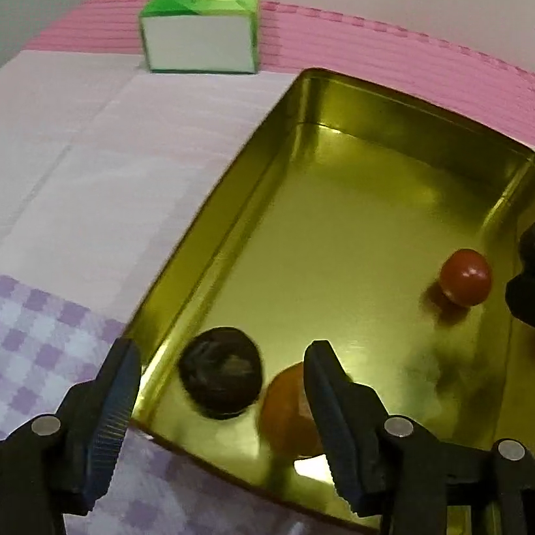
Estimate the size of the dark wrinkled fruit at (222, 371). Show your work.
Physical span ≈ 3.7 cm
Opposite edges: (201, 333), (244, 410)
Span in pixels = √((244 - 201)² + (410 - 333)²) = 88 px
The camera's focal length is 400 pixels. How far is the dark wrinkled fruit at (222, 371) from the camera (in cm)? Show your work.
Depth = focal length · physical span / span in pixels = 400 · 3.7 / 88 = 16.8 cm
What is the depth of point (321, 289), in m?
0.205
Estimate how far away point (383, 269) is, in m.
0.210
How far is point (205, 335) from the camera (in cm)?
16.4
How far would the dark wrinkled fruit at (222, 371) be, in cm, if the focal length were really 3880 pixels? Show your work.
Depth = focal length · physical span / span in pixels = 3880 · 3.7 / 88 = 163.1 cm
